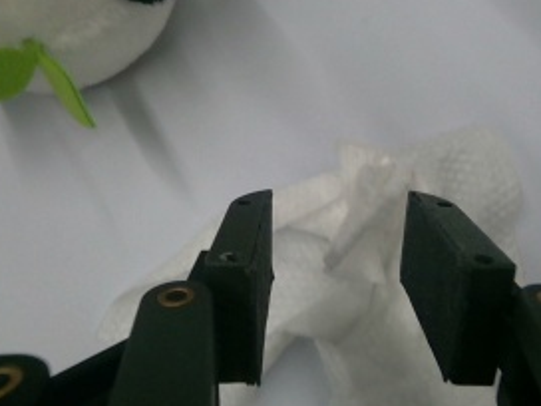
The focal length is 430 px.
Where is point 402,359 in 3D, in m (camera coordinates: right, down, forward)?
(0.044, 0.051, 0.141)

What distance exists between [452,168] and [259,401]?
10.9cm

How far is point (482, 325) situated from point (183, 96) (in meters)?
0.162

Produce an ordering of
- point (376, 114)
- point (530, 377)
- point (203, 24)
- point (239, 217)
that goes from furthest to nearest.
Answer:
1. point (203, 24)
2. point (376, 114)
3. point (239, 217)
4. point (530, 377)

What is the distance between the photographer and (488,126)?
16.5 cm

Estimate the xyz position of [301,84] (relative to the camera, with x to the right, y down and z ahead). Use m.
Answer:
(0.014, -0.052, 0.187)

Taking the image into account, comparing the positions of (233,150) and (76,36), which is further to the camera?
(233,150)

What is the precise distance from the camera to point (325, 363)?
150 mm

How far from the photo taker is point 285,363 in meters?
0.155

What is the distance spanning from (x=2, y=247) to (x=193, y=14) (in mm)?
136

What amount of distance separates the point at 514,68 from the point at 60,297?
0.205 metres

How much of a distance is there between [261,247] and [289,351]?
0.083 meters

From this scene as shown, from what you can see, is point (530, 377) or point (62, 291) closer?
point (530, 377)

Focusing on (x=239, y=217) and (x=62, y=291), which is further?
(x=62, y=291)

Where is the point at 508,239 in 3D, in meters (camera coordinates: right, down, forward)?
(0.085, 0.013, 0.149)

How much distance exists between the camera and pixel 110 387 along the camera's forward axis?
63 mm

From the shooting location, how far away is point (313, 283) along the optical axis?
0.150m

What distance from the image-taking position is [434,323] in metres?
0.080

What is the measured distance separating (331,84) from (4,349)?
0.551ft

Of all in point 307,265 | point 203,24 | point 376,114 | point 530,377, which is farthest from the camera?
point 203,24

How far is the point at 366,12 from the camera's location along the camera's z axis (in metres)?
0.194

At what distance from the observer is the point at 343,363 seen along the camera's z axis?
0.146 meters

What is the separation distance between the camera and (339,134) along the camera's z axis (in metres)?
0.176
